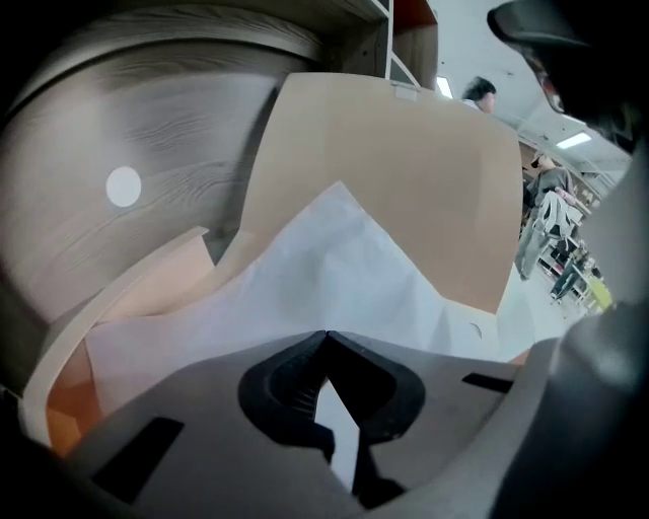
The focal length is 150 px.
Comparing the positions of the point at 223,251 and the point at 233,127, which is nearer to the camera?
the point at 233,127

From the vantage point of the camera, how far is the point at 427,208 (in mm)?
139

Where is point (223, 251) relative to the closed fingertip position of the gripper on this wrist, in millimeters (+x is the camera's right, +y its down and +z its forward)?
(-166, -63, 102)

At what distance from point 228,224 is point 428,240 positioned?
272 millimetres

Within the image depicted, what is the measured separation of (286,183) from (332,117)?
0.098 m

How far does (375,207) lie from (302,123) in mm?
139

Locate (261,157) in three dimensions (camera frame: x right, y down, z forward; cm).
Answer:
(-8.8, -13.7, 17.8)

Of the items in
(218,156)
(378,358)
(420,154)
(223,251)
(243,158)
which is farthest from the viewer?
(223,251)

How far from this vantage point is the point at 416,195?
139mm

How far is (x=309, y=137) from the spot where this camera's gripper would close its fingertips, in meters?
0.204

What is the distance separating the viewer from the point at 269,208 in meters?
0.192

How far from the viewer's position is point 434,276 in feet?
0.506

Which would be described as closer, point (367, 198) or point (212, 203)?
point (367, 198)

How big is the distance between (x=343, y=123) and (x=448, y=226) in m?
0.163

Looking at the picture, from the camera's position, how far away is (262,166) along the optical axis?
0.181 m

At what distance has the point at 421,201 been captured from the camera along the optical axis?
0.456 feet

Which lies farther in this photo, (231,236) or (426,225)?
(231,236)

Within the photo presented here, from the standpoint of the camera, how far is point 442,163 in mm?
121

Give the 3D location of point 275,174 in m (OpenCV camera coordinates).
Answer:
(-0.065, -0.107, 0.178)

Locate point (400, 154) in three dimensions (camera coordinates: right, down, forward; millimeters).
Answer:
(78, -108, 133)

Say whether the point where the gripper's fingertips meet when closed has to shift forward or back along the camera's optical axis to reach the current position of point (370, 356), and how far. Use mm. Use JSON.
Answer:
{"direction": "back", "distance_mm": 40}

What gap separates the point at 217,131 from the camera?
0.443ft

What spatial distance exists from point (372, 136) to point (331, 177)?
2.57 inches

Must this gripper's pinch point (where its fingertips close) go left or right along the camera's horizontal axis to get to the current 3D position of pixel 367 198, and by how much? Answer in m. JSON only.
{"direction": "right", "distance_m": 0.037}

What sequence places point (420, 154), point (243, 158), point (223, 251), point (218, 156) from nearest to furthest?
1. point (420, 154)
2. point (218, 156)
3. point (243, 158)
4. point (223, 251)

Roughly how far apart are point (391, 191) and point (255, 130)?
0.658ft

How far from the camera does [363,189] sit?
0.154 metres
